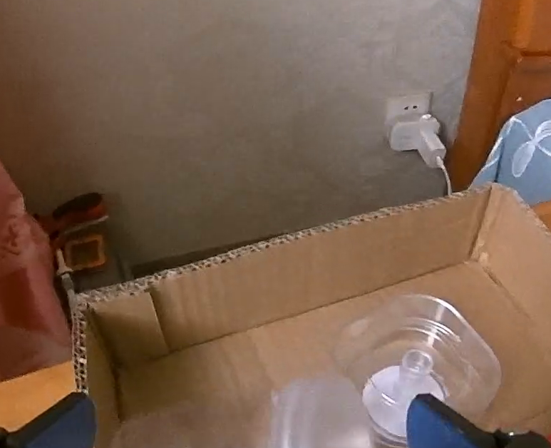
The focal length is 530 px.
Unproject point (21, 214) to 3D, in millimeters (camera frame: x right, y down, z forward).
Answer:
(-294, -15, 557)

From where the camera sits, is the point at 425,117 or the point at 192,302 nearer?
the point at 192,302

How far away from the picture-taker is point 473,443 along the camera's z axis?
0.094m

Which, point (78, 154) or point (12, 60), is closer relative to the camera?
point (12, 60)

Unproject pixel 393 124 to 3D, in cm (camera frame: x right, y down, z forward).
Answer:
(20.3, -17.3, 88.1)

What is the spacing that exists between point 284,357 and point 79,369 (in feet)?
0.363

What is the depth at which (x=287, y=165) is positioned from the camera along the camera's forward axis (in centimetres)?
88.9

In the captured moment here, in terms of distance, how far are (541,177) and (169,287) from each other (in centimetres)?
52.0

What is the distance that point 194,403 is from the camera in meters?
0.247

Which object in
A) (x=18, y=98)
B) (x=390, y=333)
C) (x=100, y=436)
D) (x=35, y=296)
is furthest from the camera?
(x=18, y=98)

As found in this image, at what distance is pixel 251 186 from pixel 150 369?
657mm

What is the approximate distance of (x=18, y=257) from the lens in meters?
0.562

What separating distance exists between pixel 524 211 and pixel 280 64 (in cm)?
56.5

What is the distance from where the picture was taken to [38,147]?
741 millimetres

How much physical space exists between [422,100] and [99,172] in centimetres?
55.1

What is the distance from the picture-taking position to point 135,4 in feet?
2.114

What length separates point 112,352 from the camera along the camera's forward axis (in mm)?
247

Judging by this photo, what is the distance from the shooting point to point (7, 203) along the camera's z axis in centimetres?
53.5

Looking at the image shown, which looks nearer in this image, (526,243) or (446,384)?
(446,384)

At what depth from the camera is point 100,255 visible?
0.757 metres

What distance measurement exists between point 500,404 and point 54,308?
530 mm

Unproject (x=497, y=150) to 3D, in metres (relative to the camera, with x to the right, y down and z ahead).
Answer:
(0.300, -0.104, 0.661)

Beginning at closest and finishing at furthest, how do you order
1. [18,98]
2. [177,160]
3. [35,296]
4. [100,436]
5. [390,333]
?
[100,436] < [390,333] < [35,296] < [18,98] < [177,160]
